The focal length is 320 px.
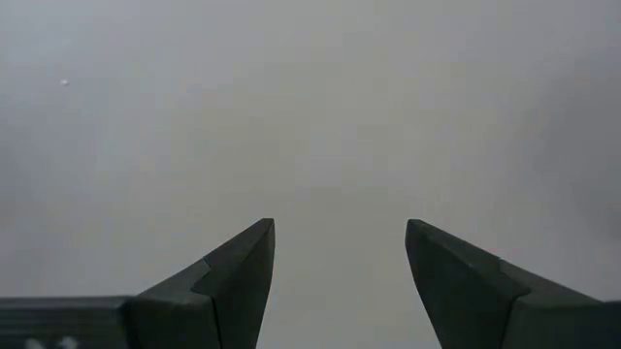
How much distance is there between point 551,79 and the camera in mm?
215

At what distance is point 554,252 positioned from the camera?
0.730 ft

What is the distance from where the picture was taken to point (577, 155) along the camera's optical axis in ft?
0.72

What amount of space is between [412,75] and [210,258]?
0.611 ft

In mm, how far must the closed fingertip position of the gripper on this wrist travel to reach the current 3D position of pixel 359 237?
110

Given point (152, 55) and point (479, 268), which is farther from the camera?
point (152, 55)

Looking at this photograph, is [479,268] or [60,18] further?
[60,18]

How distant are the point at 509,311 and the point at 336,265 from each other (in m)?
0.16

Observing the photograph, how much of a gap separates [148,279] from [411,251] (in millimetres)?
186

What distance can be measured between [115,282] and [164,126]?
0.363 feet

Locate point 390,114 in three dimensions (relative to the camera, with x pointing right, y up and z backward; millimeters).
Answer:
(52, 42, -212)

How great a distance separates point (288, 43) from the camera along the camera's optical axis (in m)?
0.21

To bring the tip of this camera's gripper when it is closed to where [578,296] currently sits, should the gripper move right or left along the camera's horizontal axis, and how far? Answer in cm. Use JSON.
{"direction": "right", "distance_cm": 4.1}

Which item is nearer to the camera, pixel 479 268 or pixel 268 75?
pixel 479 268

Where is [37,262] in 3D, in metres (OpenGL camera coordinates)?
(-0.184, -0.057, -0.207)

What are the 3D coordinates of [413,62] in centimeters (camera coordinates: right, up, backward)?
(6.8, 7.7, -21.0)

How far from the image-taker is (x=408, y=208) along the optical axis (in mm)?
216

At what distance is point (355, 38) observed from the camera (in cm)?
20.8

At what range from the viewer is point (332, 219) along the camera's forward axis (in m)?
0.21

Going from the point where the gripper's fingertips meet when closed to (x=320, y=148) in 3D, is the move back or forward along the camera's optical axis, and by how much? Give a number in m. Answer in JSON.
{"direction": "forward", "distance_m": 0.101}

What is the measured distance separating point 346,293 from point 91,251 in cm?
17.5

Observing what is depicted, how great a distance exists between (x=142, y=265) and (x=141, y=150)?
3.03 inches

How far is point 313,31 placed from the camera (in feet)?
0.68

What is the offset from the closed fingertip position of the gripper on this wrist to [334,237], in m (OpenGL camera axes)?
(0.004, -0.022, -0.105)

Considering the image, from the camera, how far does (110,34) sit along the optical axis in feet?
0.66
